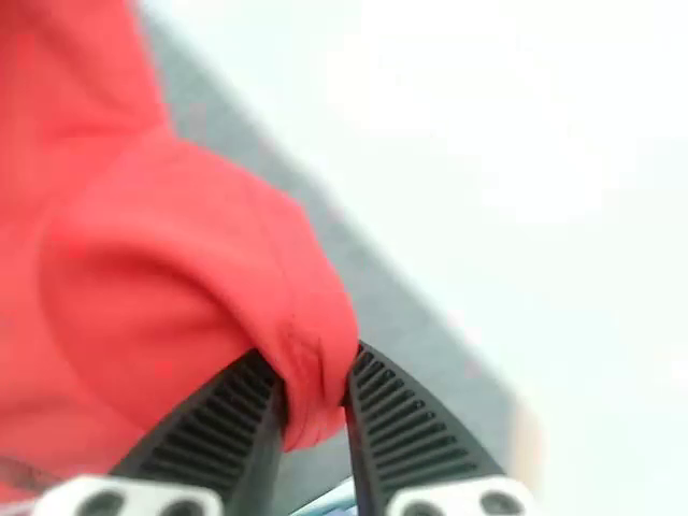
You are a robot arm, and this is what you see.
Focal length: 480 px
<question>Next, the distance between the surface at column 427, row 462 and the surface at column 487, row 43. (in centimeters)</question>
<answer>40.3 centimeters.</answer>
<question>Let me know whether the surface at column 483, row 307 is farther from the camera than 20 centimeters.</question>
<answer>Yep.</answer>
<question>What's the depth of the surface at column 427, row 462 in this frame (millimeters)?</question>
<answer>87 millimeters.</answer>
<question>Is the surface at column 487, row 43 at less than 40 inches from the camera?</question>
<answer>Yep.</answer>
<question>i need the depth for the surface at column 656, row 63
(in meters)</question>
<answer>0.385 meters.</answer>
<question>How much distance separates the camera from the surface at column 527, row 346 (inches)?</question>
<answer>21.6 inches.</answer>
